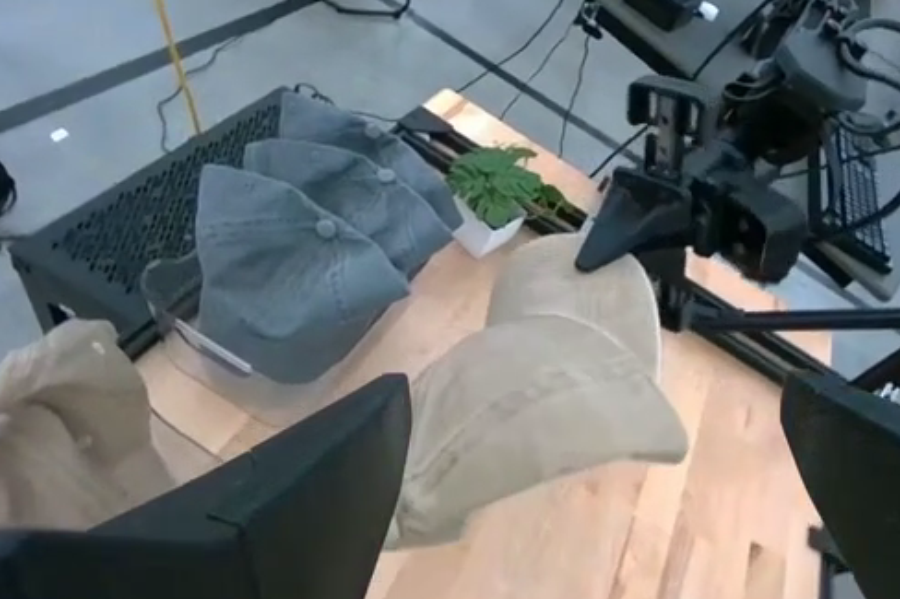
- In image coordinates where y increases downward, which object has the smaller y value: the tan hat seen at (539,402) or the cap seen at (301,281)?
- the cap
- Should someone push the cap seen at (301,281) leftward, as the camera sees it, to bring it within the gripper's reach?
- no
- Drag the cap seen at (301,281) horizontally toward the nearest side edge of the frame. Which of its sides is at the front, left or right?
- left
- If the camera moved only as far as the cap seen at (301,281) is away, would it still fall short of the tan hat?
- no
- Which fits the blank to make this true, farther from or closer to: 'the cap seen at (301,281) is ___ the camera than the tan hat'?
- farther from
